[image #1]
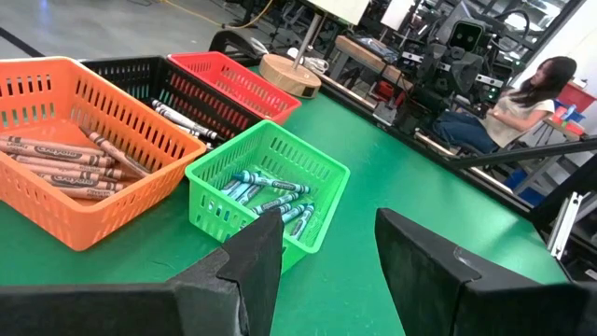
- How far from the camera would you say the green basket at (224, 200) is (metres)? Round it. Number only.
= 0.22
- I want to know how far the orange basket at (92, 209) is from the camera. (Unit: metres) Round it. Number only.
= 0.17
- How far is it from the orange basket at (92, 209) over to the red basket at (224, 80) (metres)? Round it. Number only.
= 0.35
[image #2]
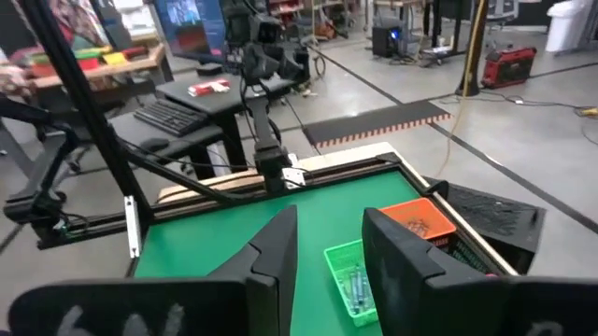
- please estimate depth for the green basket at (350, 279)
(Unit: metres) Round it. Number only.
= 0.61
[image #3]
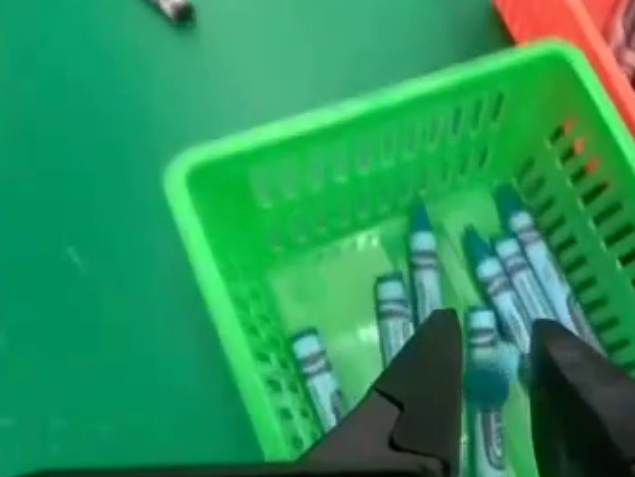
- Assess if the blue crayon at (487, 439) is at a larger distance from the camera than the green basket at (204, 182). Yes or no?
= Yes
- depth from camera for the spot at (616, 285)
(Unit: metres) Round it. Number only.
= 0.17
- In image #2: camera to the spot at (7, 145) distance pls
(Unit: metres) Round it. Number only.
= 2.27
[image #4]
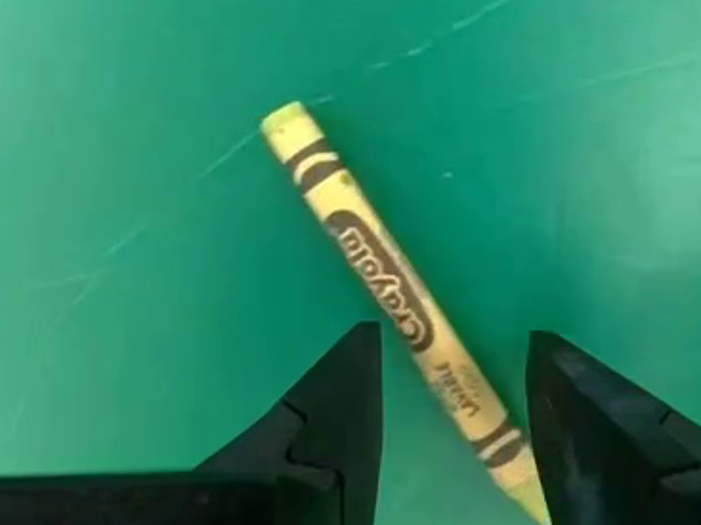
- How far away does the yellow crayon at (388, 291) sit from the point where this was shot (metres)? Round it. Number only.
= 0.11
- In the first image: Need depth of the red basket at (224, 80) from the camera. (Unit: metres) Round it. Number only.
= 0.47
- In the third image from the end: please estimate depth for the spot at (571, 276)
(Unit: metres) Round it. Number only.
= 1.38
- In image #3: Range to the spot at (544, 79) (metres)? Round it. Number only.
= 0.17
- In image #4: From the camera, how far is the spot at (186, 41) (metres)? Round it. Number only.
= 0.12
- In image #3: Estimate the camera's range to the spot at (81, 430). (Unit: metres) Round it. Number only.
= 0.20
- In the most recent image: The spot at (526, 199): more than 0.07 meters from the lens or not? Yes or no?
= Yes
